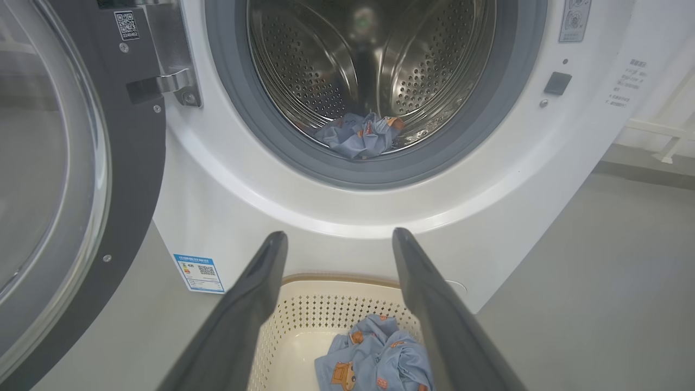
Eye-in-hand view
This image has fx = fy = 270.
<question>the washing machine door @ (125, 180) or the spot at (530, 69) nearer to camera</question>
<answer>It's the washing machine door @ (125, 180).</answer>
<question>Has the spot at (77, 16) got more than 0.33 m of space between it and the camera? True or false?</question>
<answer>False.</answer>
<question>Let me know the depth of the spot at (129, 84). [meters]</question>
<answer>Close to 0.215 m.</answer>
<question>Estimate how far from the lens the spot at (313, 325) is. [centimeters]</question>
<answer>I'd say 48.4 cm.</answer>
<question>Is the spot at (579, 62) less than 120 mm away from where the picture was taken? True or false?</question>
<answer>False.</answer>
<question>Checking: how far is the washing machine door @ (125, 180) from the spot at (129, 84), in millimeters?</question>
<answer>Close to 82 mm.</answer>
